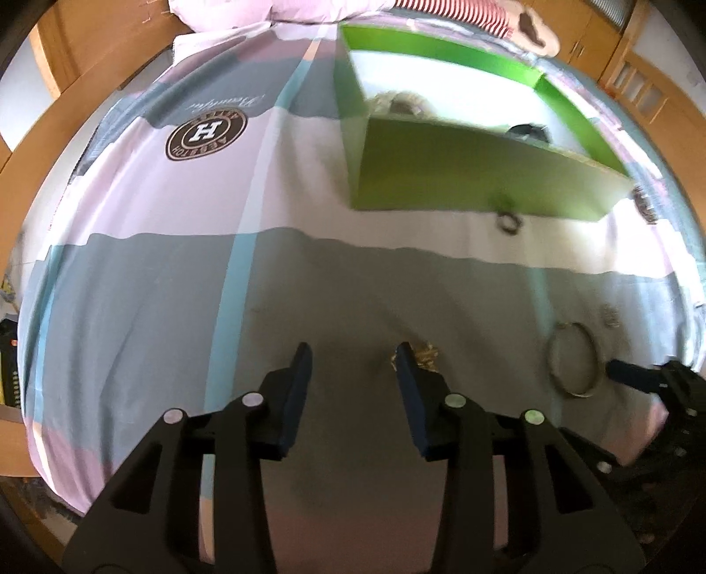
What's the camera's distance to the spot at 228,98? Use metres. It's roughly 0.221 m from the lens.
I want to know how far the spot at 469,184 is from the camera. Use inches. It's about 6.0 in away.
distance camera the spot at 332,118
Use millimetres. 210 mm or so.
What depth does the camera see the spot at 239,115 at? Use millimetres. Around 207 mm.
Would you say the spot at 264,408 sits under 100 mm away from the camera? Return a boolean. true
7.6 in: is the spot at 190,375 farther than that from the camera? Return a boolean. false
